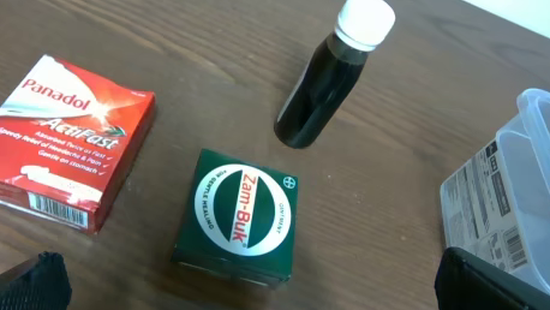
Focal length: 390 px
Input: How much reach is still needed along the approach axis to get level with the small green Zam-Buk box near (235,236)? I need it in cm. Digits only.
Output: 9.0
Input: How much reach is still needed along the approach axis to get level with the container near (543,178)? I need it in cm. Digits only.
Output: 10.5
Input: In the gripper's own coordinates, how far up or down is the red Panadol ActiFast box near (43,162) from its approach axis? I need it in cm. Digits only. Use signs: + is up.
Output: -2.7
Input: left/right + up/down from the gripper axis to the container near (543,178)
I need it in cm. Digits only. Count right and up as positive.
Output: +16.2, -4.1
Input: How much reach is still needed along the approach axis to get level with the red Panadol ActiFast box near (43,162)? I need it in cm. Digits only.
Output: 9.7
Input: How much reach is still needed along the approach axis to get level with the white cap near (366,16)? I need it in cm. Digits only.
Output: 15.4
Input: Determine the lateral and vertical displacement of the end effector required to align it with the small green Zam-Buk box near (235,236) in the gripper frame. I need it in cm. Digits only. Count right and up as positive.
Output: -0.3, -6.7
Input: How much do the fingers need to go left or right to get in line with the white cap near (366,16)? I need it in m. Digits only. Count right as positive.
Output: +0.070
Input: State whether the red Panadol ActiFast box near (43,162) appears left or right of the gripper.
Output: left
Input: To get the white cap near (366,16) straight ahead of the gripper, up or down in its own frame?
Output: up
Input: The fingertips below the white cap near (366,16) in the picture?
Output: yes
